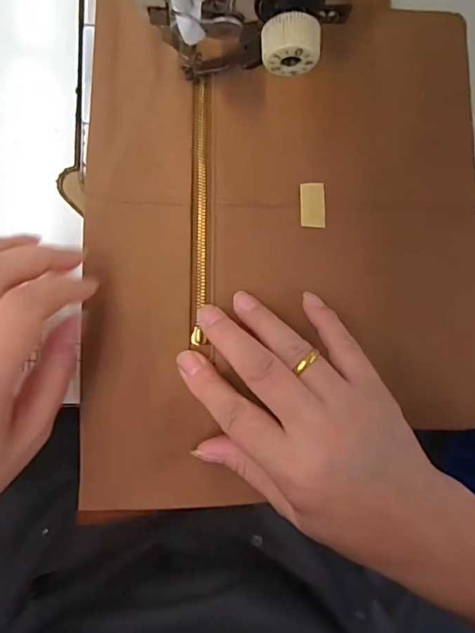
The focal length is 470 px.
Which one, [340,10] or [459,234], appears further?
[459,234]

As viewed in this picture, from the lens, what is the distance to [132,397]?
266 mm

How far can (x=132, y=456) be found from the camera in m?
0.273

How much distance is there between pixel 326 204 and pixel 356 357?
0.092m

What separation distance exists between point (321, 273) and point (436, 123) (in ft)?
0.398

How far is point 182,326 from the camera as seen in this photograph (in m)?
0.268

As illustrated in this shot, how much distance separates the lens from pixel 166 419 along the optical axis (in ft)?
0.895

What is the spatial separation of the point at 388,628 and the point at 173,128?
420 millimetres

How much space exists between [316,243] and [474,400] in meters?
0.130

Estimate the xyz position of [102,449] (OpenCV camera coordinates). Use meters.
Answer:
(-0.077, 0.074, 0.266)

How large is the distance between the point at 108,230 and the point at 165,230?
0.033 meters

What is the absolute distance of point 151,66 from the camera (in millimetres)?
275

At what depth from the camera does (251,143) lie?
0.277 metres

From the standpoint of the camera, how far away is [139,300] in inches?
10.36

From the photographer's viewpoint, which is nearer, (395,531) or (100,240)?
(395,531)

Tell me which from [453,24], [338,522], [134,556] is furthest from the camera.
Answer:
[134,556]

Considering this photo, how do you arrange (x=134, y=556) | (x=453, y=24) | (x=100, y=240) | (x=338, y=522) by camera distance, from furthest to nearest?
(x=134, y=556) > (x=453, y=24) > (x=100, y=240) > (x=338, y=522)

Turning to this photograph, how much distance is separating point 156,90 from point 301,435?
21.6 cm

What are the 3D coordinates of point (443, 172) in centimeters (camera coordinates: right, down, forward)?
(12.6, -8.9, 28.5)

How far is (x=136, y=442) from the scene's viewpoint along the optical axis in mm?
272

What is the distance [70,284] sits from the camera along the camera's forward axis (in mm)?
210

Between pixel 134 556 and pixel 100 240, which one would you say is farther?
pixel 134 556

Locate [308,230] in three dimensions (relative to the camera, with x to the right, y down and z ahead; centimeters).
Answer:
(4.1, -5.1, 27.5)
